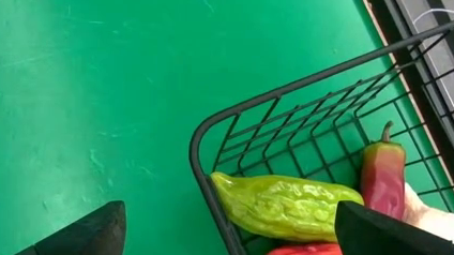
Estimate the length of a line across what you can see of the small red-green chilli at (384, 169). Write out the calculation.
Real size: about 3.2 cm
Endpoints: (362, 169), (403, 170)
Size in the image = sqrt((403 - 362)^2 + (170 - 169)^2) = 41 px
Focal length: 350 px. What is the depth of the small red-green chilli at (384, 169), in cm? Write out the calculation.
Distance = focal length * real size / size in the image = 350 * 3.2 / 41 = 27.3 cm
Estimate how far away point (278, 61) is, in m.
0.336
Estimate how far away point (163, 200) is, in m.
0.293
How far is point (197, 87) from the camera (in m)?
0.317
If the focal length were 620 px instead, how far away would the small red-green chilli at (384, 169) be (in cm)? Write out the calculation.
Distance = focal length * real size / size in the image = 620 * 3.2 / 41 = 48.4 cm
